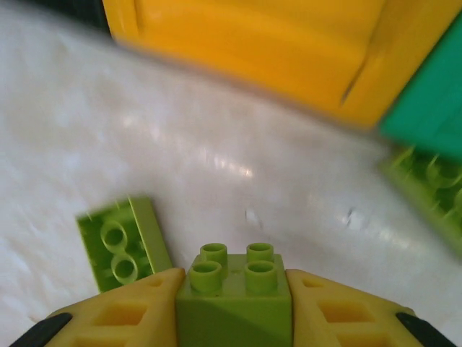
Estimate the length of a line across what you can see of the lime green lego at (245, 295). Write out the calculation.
Actual size: about 3.0 cm
Endpoints: (177, 295), (290, 295)
Apparent size = 290 - 177 = 113 px
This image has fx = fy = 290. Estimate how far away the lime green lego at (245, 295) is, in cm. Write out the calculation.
Distance = focal length * actual size / apparent size = 290 * 3.0 / 113 = 7.7 cm
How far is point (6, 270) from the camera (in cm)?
17.0
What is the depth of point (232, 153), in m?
0.15
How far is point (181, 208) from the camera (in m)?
0.15
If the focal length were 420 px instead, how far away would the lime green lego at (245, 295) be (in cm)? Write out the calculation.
Distance = focal length * actual size / apparent size = 420 * 3.0 / 113 = 11.2 cm
